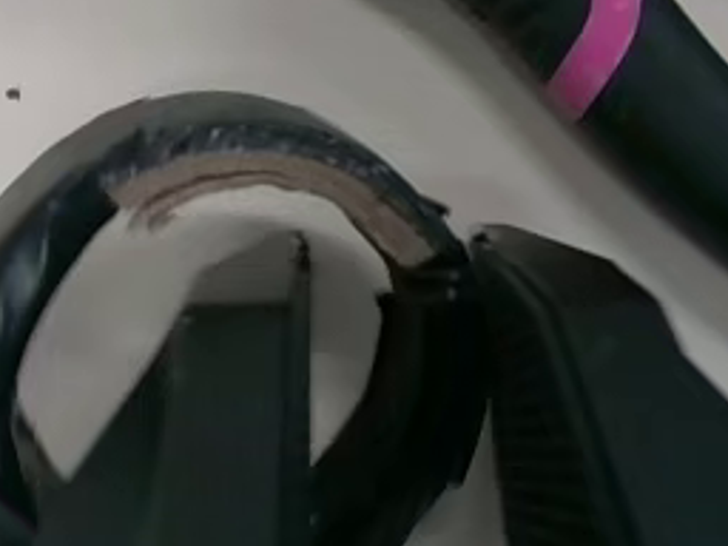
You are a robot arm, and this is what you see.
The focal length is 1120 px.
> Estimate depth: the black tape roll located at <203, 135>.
9.2 centimetres
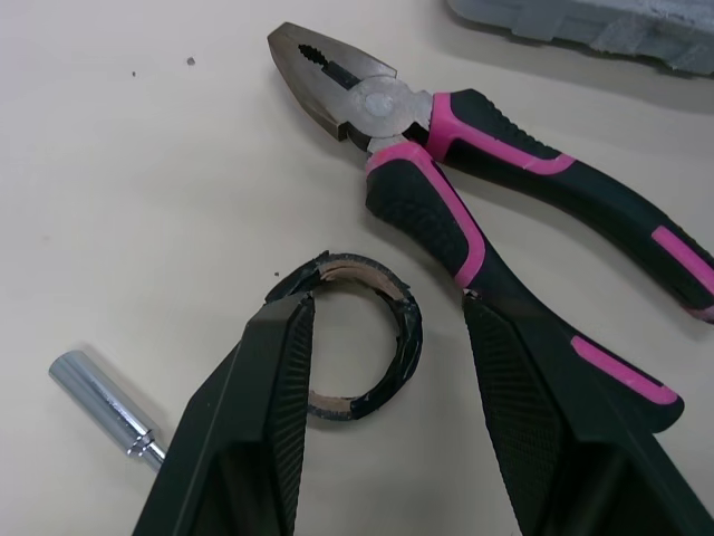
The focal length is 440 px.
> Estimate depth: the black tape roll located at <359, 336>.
11.9 centimetres
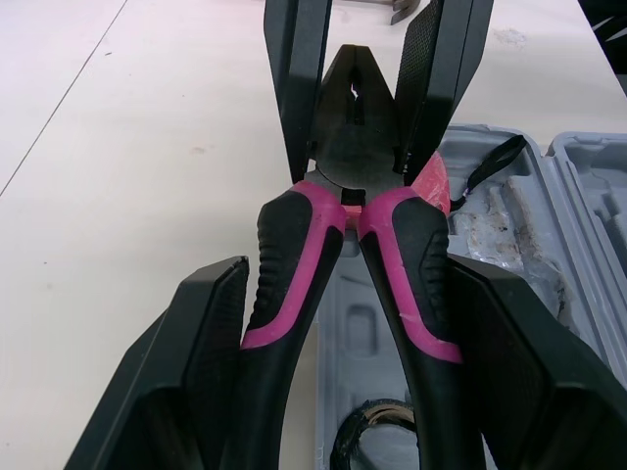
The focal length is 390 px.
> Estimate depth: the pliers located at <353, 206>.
10.4 centimetres
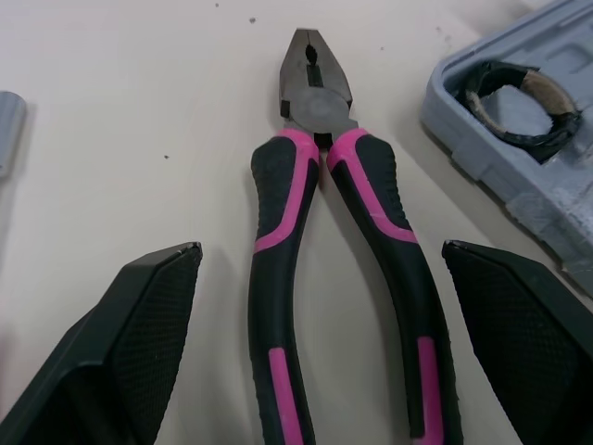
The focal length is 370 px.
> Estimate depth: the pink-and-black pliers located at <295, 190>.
11.1 centimetres
